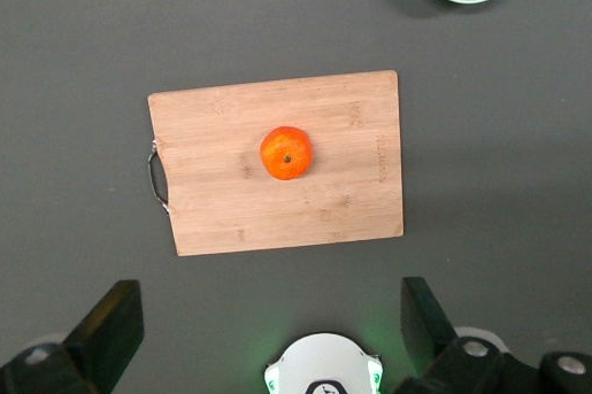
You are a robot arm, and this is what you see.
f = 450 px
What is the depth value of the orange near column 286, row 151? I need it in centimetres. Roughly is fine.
55 centimetres

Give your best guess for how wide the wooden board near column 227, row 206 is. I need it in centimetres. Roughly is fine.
33 centimetres

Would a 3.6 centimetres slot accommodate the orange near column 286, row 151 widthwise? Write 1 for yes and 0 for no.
0

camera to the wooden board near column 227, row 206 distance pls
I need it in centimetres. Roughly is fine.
63 centimetres

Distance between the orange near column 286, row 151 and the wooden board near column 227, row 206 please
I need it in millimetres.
143 millimetres

